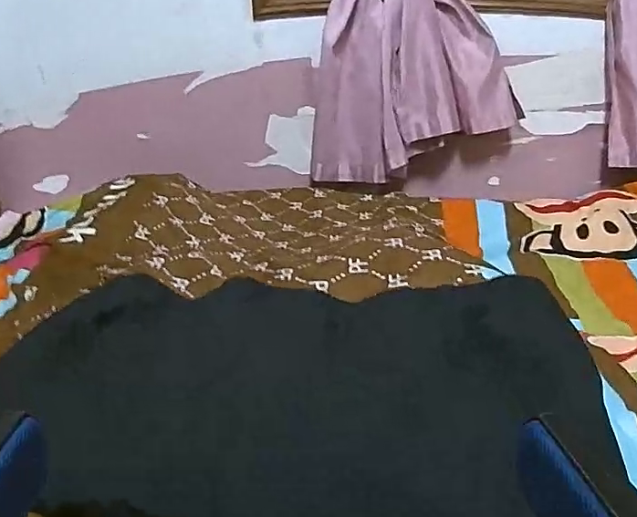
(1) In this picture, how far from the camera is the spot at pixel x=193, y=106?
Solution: The camera is 137.1 centimeters from the spot at pixel x=193, y=106.
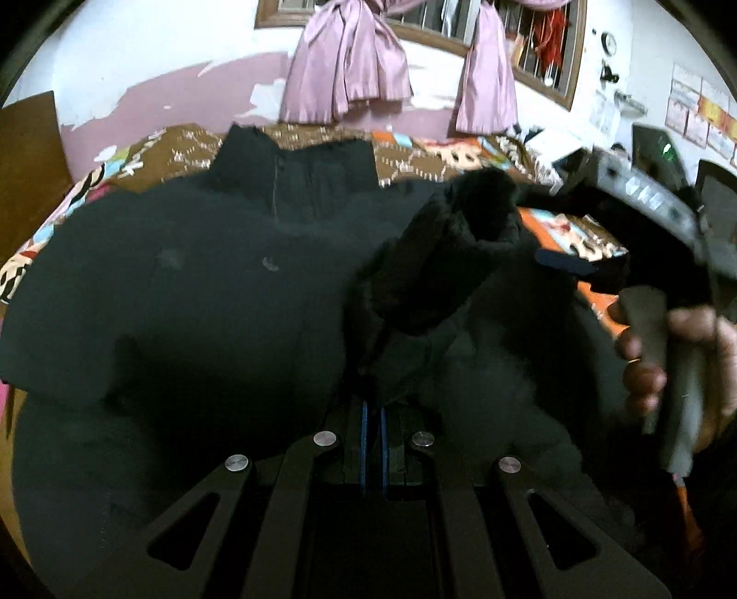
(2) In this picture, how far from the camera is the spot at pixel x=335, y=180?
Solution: The camera is 35.9 centimeters from the spot at pixel x=335, y=180.
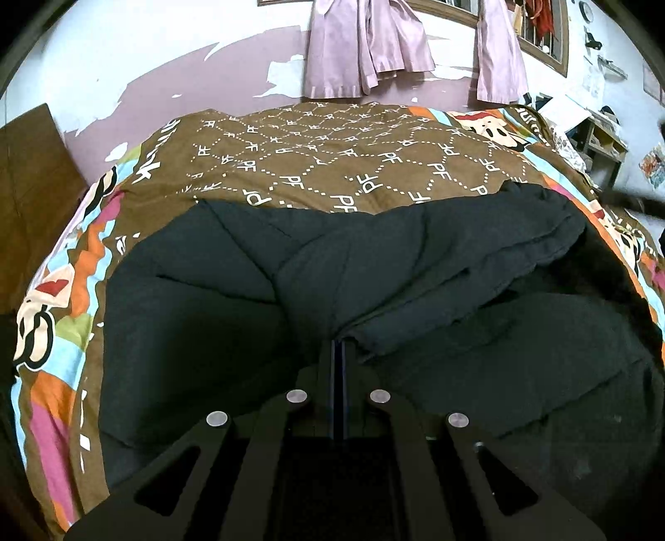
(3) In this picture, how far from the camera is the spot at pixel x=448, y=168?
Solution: The camera is 31.8 centimeters from the spot at pixel x=448, y=168.
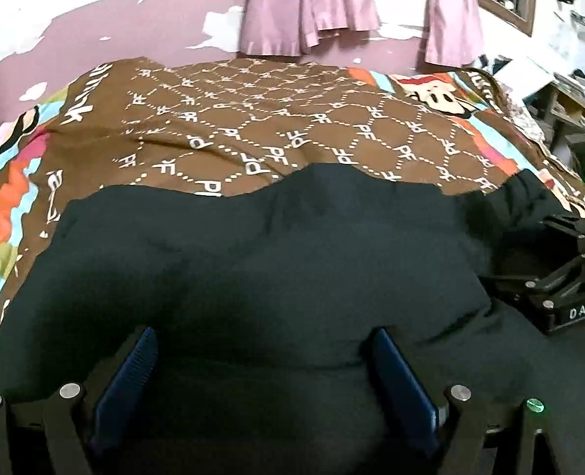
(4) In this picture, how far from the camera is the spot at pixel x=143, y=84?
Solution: The camera is 53.1 centimeters from the spot at pixel x=143, y=84.
